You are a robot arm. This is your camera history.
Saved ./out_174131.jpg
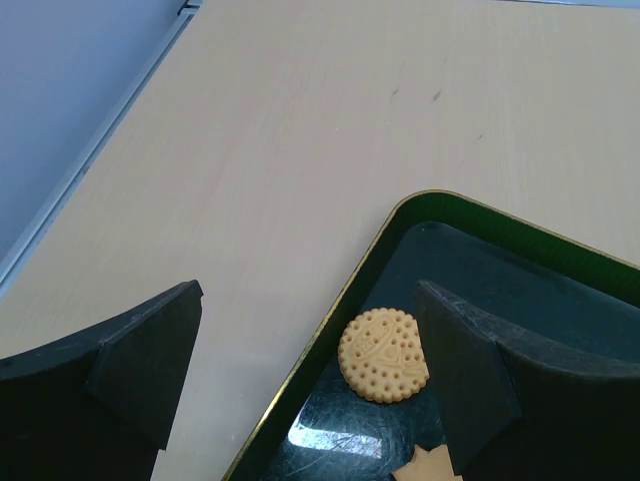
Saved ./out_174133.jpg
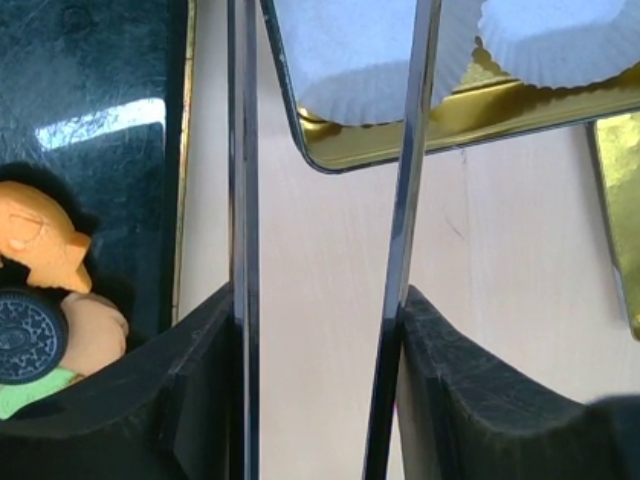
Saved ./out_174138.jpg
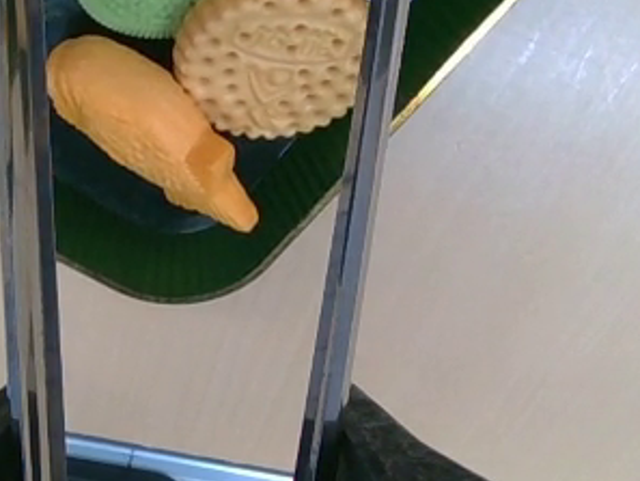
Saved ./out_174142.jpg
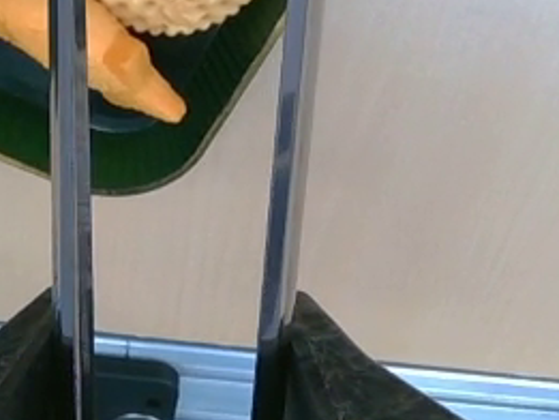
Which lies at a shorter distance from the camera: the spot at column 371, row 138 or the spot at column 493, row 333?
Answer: The spot at column 371, row 138.
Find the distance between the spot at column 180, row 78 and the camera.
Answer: 24.8 cm.
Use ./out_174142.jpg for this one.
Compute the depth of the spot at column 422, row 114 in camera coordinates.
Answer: 27.0 cm.
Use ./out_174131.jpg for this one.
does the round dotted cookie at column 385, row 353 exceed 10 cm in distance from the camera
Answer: Yes.
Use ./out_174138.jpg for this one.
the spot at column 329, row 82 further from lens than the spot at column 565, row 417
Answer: No.
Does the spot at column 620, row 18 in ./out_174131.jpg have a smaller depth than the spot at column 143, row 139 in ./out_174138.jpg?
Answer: No.
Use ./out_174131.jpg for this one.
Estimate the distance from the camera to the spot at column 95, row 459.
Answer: 8.3 cm.
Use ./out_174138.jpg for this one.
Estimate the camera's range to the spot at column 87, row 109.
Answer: 19.0 cm.
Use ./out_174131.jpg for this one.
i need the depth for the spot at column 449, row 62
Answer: 34.1 cm.
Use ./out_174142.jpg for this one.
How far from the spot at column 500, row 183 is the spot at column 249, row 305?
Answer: 10.1 cm.
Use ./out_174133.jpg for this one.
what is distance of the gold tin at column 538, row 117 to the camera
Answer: 22.8 cm.
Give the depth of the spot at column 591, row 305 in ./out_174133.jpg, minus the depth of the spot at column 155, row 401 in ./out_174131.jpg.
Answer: 23.8 cm.
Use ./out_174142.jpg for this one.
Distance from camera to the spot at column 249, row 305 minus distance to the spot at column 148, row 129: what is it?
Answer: 6.0 cm.
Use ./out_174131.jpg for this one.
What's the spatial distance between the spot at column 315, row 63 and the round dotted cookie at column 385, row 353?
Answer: 27.0 cm.
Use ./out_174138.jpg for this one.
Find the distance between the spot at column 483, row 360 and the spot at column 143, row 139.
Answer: 15.1 cm.
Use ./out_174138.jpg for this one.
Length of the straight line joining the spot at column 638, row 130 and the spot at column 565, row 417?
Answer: 11.5 cm.
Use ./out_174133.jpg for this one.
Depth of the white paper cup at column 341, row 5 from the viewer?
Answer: 22.9 cm.
